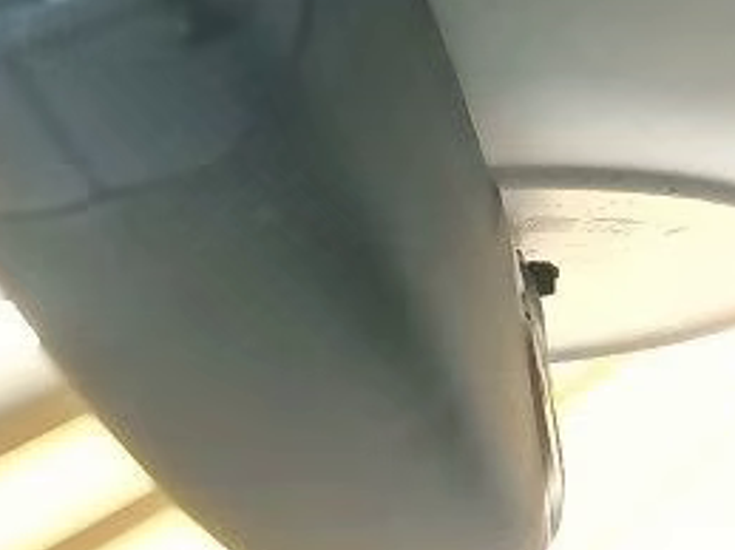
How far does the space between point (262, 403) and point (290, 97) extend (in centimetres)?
2.2

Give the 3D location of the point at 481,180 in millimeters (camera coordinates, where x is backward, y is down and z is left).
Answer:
(-61, -7, -8)

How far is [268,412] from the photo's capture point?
60mm

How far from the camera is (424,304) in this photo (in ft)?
0.183

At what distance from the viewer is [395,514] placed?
70mm

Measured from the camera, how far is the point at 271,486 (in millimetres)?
66

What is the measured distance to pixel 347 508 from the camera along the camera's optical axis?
0.069 meters

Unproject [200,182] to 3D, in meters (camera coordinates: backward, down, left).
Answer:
(-0.046, -0.005, 0.008)

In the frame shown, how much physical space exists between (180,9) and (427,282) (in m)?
0.023

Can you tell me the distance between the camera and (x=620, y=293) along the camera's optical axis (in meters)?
0.085

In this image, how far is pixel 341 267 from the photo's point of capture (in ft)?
0.168

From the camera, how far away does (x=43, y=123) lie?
0.044 m

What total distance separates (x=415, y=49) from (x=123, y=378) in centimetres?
2.7

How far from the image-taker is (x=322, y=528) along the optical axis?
0.231 feet

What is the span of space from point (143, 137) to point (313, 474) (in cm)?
3.0

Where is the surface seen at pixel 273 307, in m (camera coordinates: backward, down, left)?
(-0.053, 0.002, 0.005)
